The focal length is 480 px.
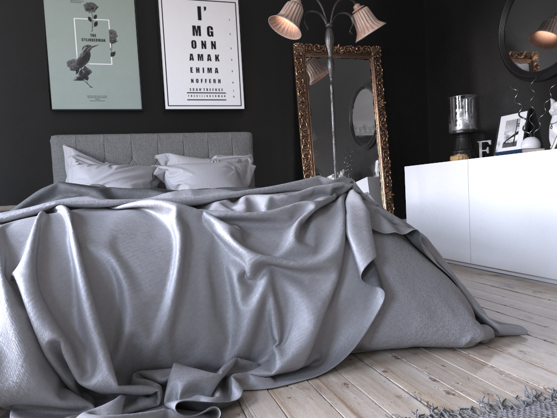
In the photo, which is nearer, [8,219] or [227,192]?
[8,219]

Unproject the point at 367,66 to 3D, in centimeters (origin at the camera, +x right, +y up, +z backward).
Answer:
(94, 161, -511)

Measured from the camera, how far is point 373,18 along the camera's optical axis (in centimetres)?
433

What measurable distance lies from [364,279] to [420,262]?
1.12 ft

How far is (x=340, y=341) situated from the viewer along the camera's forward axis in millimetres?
1955

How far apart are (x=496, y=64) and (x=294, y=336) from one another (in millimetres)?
3648

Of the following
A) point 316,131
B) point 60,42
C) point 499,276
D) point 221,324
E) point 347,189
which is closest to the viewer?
point 221,324

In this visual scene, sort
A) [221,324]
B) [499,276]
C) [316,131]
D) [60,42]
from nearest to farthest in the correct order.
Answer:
1. [221,324]
2. [499,276]
3. [60,42]
4. [316,131]

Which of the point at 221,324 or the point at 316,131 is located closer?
the point at 221,324

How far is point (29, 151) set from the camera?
422 cm

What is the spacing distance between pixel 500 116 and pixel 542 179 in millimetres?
1349

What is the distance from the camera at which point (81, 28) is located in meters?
4.26

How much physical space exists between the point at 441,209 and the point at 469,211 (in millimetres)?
365

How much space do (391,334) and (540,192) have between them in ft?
6.07

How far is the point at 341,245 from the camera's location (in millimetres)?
2037

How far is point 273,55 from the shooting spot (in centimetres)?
484

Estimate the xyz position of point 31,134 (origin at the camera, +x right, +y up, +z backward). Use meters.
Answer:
(-2.16, 0.74, -4.22)

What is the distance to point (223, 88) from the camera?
4657 millimetres

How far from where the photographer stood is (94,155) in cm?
422

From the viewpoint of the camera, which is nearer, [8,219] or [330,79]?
[8,219]

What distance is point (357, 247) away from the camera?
6.68ft

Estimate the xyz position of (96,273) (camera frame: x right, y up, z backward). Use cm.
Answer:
(-68, -20, -180)

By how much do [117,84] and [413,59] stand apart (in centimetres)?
315
